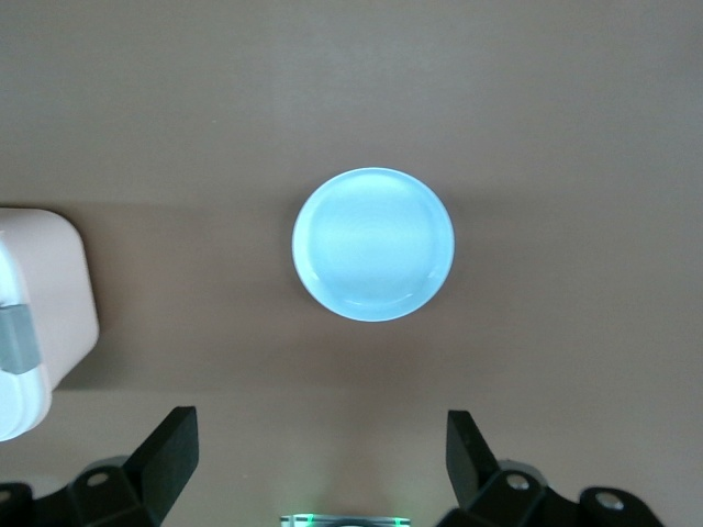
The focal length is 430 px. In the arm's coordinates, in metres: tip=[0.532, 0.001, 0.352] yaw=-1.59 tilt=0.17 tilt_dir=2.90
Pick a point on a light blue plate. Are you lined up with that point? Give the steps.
Light blue plate: pixel (371, 233)
Spot straight below the gripper: (353, 232)
Offset right in the image ~ 0.022 m
Offset up in the image ~ -0.002 m
Image right, in the arm's axes = (cos(yaw), sin(yaw)) = (cos(-1.59), sin(-1.59)) = (-0.019, -1.000)
Image up, in the arm's axes = (-sin(yaw), cos(yaw)) = (1.000, -0.019)
Move = offset right * image right + offset up * image up = 0.022 * (-0.019, -1.000) + (-0.002) * (1.000, -0.019) = (-0.002, -0.022) m
New position = tip + move = (0.532, 0.001) + (-0.002, -0.022) = (0.530, -0.021) m
Distance to move = sqrt((-0.002)**2 + (-0.022)**2) = 0.022 m
Lined up (within 0.02 m)? 0.022 >= 0.02, so no
